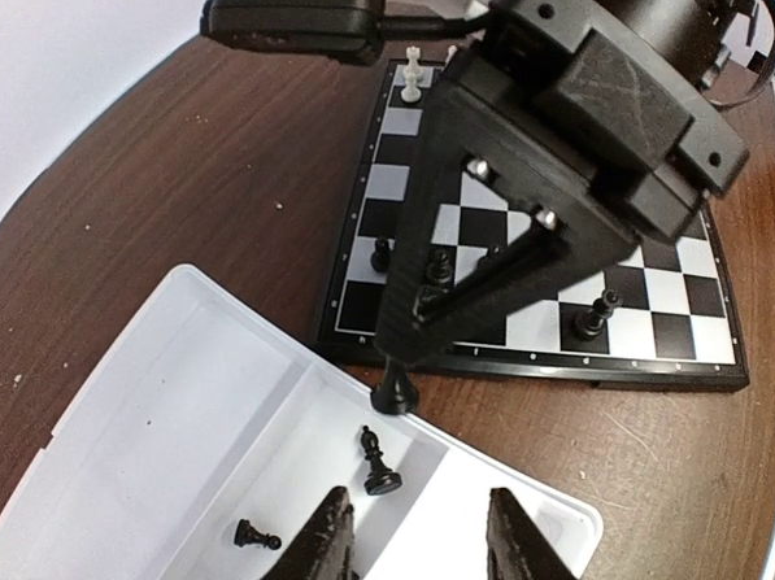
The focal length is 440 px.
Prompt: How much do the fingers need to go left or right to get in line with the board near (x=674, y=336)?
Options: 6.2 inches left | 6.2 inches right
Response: 6.2 inches right

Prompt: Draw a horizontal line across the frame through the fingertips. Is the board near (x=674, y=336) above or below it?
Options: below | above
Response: above

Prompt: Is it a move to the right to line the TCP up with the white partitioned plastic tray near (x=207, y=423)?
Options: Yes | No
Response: No

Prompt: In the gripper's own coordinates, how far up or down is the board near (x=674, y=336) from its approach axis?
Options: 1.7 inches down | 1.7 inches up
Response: 1.7 inches down

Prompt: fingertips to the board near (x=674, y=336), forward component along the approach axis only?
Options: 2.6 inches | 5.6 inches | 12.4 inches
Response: 5.6 inches

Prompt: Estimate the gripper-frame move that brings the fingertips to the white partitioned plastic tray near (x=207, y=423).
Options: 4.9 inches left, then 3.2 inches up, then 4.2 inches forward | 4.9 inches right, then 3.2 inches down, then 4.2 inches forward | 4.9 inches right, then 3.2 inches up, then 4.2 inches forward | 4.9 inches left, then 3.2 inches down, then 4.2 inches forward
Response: 4.9 inches left, then 3.2 inches down, then 4.2 inches forward

